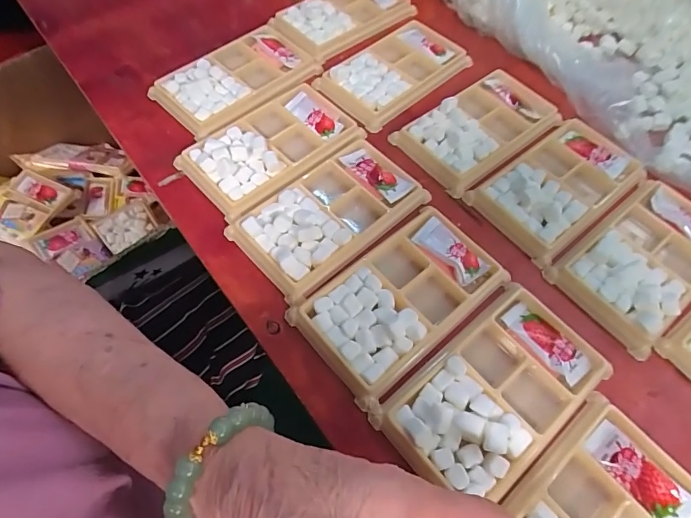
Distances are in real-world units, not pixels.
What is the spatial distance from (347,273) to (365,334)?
45mm

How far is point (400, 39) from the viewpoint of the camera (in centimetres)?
41.3

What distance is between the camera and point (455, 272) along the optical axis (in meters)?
0.288

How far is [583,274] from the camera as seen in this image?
29.0 centimetres

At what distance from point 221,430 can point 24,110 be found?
641 mm

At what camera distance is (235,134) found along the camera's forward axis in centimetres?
33.8

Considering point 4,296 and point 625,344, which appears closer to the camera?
point 4,296

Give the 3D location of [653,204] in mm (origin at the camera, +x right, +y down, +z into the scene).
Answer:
(233, -41, 317)

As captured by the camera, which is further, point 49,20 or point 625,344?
point 49,20

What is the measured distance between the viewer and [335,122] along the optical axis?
0.353 meters

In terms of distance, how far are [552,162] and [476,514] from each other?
0.289 meters

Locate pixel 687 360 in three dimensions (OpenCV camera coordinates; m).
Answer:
(0.217, 0.064, 0.267)

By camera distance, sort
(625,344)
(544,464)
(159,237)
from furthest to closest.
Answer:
(159,237) > (625,344) > (544,464)

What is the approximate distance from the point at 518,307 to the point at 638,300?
7.8cm

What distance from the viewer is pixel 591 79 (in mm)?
376

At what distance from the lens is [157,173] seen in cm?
32.5

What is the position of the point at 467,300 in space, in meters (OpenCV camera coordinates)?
(0.080, 0.027, 0.276)

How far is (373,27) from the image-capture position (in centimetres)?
42.9

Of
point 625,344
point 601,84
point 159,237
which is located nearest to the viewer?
point 625,344

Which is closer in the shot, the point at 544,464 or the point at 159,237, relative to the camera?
the point at 544,464

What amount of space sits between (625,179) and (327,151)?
0.239 metres

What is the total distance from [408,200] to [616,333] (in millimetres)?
166

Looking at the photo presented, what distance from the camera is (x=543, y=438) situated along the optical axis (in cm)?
23.7
